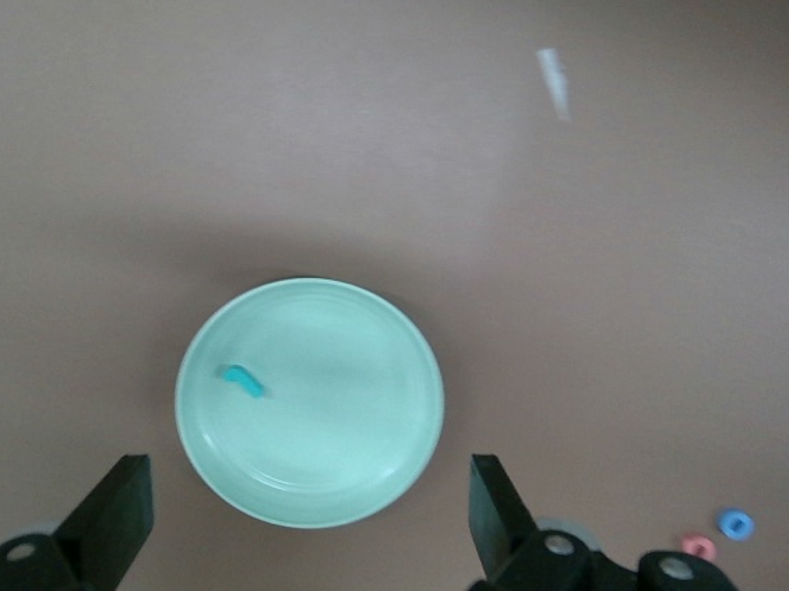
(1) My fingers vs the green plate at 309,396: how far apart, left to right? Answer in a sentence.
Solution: Lining my fingers up with the green plate at 309,396 takes a sideways move of 19 millimetres left.
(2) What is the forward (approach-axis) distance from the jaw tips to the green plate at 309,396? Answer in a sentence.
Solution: The gripper's remaining advance to be level with the green plate at 309,396 is 253 millimetres.
